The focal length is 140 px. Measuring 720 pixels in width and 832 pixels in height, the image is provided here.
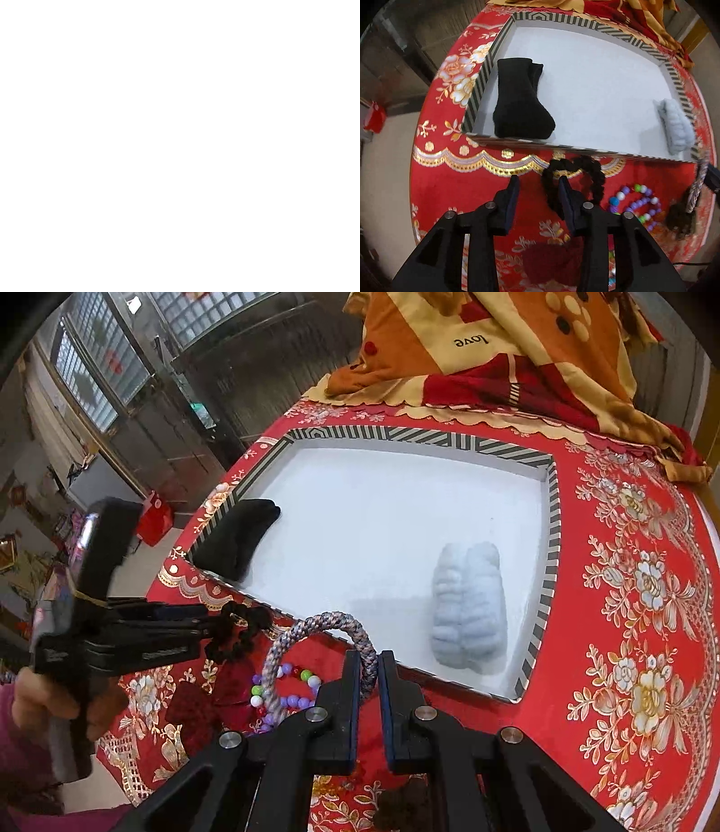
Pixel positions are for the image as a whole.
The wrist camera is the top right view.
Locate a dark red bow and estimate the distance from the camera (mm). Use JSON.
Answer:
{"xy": [551, 260], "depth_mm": 103}

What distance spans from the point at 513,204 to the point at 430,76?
4.154 feet

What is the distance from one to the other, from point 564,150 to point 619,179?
79 mm

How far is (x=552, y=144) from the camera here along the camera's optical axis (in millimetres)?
103

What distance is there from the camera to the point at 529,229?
0.123 metres

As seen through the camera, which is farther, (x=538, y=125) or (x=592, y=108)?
(x=592, y=108)

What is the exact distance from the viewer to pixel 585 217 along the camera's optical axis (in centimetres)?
7.0

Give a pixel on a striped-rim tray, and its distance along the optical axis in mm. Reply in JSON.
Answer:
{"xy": [486, 67], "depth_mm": 126}

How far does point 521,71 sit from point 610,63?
0.487 ft

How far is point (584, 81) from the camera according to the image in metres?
0.157

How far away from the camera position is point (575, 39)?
177mm

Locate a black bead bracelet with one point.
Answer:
[596,173]

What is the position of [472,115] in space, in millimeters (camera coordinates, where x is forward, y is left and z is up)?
(119, 62, 30)

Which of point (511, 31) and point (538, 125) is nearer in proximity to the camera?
point (538, 125)

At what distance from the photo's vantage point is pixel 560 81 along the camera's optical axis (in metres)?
0.155

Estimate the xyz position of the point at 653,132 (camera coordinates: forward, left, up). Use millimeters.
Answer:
(146, -165, 21)

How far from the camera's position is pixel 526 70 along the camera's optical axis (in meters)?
0.125

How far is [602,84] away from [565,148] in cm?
11.7

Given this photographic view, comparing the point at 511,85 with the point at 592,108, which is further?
the point at 592,108

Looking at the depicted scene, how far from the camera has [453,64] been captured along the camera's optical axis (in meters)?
0.153

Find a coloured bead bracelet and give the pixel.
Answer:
[639,202]
